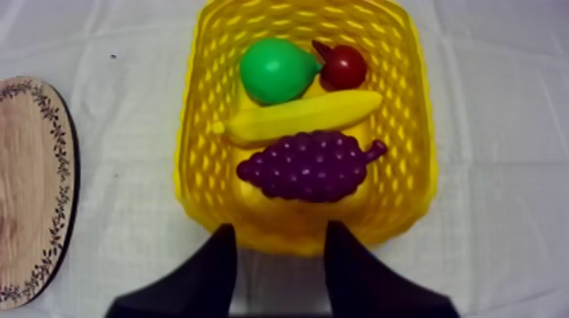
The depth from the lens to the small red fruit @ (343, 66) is 0.306 meters.
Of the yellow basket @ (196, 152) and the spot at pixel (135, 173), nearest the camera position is the yellow basket @ (196, 152).
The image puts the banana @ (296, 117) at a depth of 0.295 meters.
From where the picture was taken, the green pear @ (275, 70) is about 0.287 meters away.
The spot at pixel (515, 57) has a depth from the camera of 0.369 meters.
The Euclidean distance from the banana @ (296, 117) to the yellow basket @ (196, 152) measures 0.101 meters.
